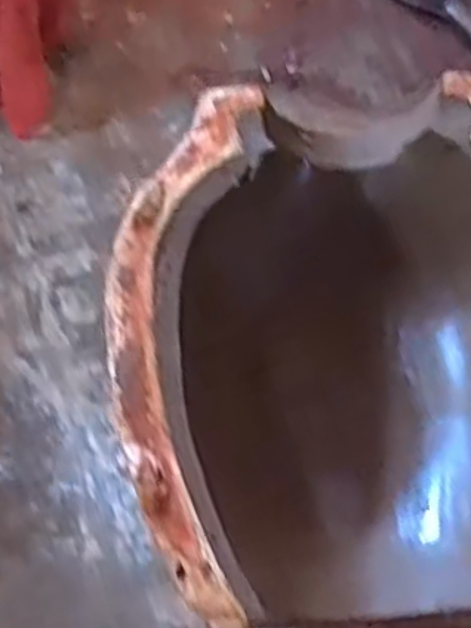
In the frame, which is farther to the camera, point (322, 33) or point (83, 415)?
point (322, 33)

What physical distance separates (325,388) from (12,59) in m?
0.370

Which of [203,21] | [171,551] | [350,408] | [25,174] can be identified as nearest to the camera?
[171,551]

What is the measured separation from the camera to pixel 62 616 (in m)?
0.537

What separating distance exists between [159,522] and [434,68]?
1.638 ft

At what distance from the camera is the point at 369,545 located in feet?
1.721

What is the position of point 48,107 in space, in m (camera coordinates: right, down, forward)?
(-0.155, -0.169, 0.705)

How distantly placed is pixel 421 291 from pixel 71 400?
0.261 meters

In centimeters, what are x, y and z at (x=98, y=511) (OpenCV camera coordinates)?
(-9.5, 13.7, 56.9)

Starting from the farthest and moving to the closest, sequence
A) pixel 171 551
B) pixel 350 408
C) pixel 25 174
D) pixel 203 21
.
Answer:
pixel 203 21
pixel 25 174
pixel 350 408
pixel 171 551

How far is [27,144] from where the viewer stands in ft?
2.306

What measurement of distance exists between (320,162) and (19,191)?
0.821 ft

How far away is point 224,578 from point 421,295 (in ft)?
0.870

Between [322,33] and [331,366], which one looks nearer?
[331,366]

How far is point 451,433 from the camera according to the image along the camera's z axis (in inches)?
21.43

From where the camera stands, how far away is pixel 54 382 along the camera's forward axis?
609 millimetres

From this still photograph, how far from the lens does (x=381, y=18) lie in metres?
0.793

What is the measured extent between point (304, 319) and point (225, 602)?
0.204 meters

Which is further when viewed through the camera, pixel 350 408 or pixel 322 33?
pixel 322 33

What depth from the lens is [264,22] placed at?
782 millimetres

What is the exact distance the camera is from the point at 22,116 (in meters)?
0.703

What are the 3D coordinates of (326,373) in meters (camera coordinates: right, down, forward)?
(0.060, 0.040, 0.564)

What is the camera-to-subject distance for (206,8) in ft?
2.570
